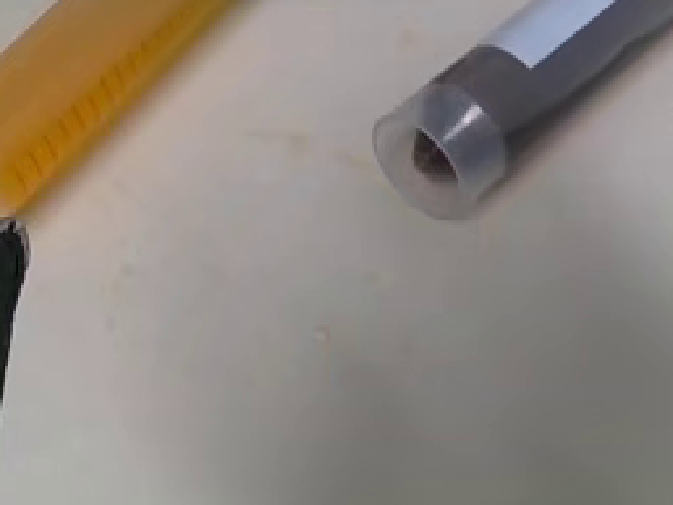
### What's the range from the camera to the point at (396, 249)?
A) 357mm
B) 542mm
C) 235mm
C

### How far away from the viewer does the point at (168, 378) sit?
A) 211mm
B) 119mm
A

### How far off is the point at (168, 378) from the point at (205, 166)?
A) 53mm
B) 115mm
A

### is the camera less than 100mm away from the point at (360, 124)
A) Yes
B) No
B

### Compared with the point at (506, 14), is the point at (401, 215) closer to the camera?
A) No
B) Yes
B

